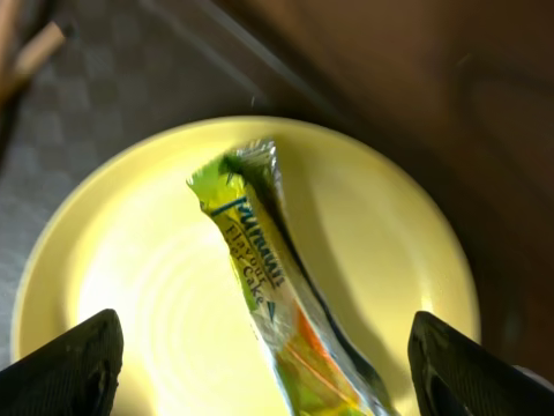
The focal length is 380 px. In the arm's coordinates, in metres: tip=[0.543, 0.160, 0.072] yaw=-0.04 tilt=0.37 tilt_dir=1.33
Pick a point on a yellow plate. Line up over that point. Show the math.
Yellow plate: pixel (129, 255)
Going straight down, the gripper lands at: (250, 285)
Offset right in the image ≈ -0.051 m
Offset up in the image ≈ 0.009 m
Image right, in the arm's axes = (cos(yaw), sin(yaw)) = (cos(-0.04), sin(-0.04)) = (0.999, -0.040)
Image up, in the arm's axes = (-sin(yaw), cos(yaw)) = (0.040, 0.999)
Move = offset right × image right + offset up × image up = -0.051 × (0.999, -0.040) + 0.009 × (0.040, 0.999) = (-0.051, 0.011) m
New position = tip + move = (0.543, 0.160) + (-0.051, 0.011) = (0.492, 0.171) m
Distance to move = √((-0.051)² + 0.011²) = 0.052 m
Lined up already (within 0.02 m)? 0.052 ≥ 0.02, so no
